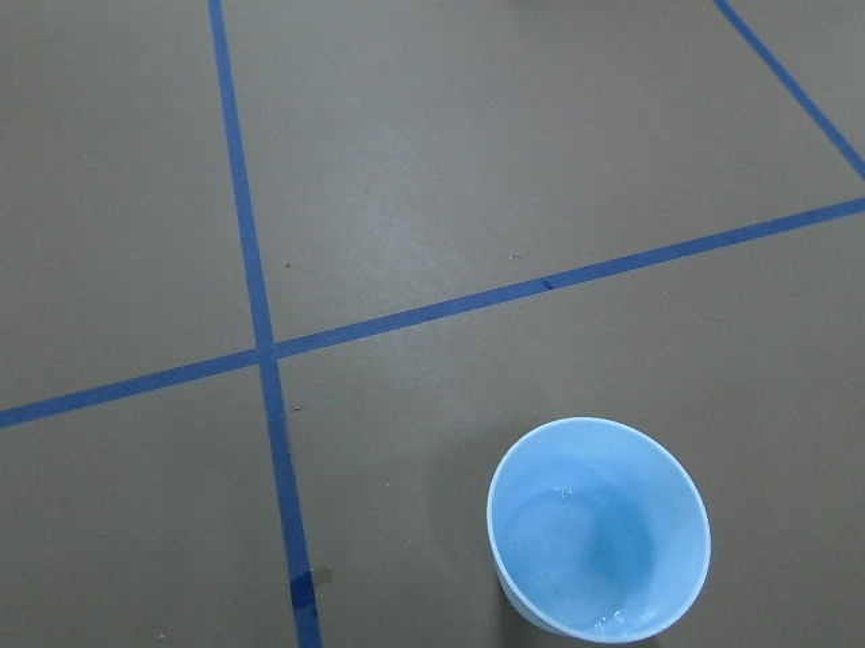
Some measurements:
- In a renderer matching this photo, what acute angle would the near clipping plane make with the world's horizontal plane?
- 31 degrees.
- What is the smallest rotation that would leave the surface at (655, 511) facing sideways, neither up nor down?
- 10 degrees.
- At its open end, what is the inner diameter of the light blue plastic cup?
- 72 millimeters.
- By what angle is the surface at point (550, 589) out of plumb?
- 89 degrees.
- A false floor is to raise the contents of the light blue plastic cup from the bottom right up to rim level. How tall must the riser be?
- 74 millimeters.
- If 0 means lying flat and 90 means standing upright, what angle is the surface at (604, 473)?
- 79 degrees.
